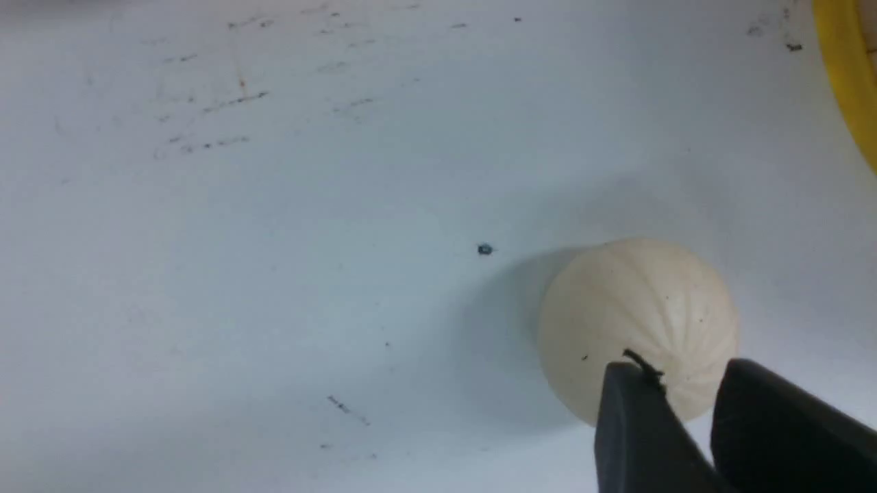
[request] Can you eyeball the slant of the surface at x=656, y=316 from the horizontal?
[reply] 30°.
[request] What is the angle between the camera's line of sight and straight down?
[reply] 8°.
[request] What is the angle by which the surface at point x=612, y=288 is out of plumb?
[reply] 45°.
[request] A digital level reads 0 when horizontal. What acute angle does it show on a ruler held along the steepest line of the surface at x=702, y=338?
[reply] 25°.
